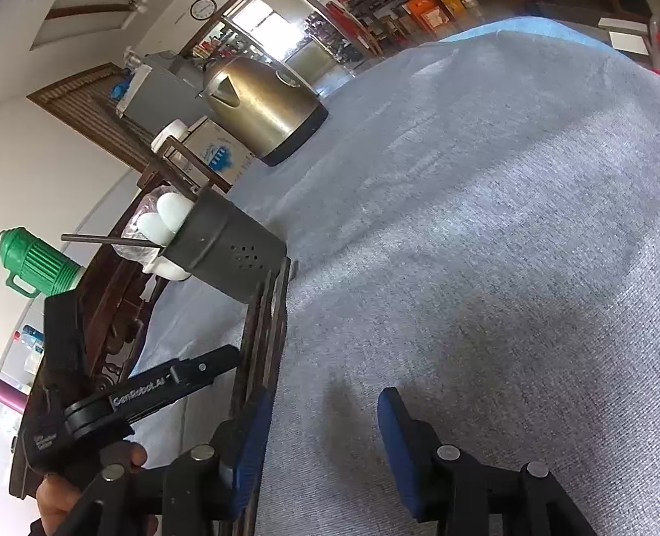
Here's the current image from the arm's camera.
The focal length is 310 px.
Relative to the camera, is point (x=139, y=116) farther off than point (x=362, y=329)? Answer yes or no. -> Yes
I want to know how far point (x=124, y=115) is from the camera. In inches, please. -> 89.3
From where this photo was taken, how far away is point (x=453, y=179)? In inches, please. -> 7.3
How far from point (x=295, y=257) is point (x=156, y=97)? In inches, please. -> 117.5
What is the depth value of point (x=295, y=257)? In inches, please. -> 10.6
